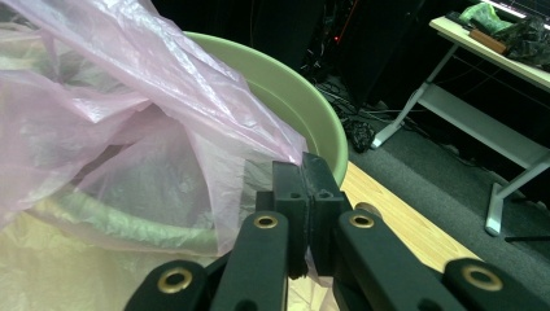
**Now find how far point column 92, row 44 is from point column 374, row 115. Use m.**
around 2.02m

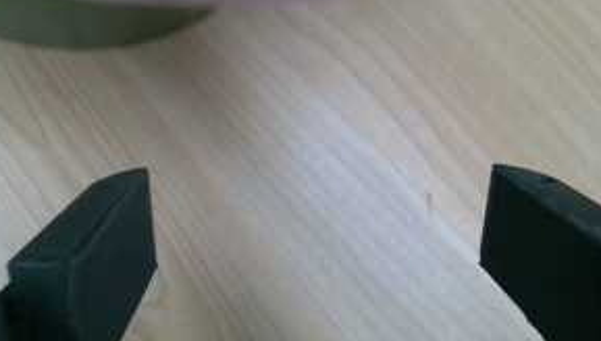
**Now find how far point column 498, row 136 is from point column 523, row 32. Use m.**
around 0.06m

